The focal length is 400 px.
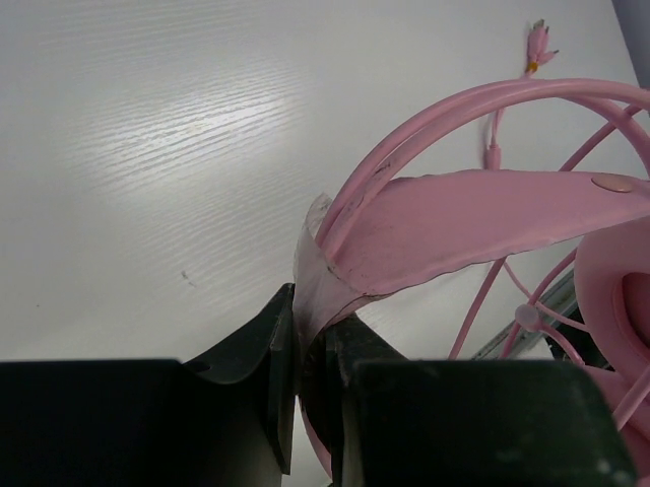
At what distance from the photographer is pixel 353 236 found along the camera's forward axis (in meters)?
0.117

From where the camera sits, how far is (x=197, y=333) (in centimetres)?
26.8

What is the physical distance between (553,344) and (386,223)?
401 millimetres

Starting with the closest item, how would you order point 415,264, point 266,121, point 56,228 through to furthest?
point 415,264
point 56,228
point 266,121

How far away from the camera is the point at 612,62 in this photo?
1.758 ft

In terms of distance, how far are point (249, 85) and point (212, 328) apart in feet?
0.593

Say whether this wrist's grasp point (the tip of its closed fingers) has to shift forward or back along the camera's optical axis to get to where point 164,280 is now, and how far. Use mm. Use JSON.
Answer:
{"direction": "forward", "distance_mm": 112}

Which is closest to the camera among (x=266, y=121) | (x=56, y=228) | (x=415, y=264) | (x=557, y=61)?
(x=415, y=264)

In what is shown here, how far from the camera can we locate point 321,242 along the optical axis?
0.120 meters

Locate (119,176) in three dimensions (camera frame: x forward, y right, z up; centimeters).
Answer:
(25.4, -13.4, 4.7)

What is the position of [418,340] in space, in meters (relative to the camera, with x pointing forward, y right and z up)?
(0.354, 0.081, -0.081)

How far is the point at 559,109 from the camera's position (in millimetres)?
472

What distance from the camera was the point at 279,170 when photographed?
0.305 m

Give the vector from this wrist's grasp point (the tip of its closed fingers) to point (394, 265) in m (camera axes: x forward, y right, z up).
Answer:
(-0.041, 0.024, 0.012)

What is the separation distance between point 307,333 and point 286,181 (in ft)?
0.704

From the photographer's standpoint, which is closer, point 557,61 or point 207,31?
point 207,31

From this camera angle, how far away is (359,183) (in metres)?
0.122

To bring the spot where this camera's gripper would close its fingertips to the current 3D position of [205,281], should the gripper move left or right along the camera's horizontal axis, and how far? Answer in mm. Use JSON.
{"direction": "left", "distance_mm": 78}

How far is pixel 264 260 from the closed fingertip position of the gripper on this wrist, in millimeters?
150

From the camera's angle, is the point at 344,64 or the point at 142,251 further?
the point at 344,64

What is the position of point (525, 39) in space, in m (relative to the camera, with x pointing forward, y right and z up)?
(0.454, 0.228, 0.243)

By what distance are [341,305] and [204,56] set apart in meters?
0.254

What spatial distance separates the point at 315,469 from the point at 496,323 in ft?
0.737

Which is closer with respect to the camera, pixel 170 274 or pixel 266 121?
pixel 170 274

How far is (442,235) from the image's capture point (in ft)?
0.368

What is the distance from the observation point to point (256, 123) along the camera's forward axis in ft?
0.980

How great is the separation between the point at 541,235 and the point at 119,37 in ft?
0.927
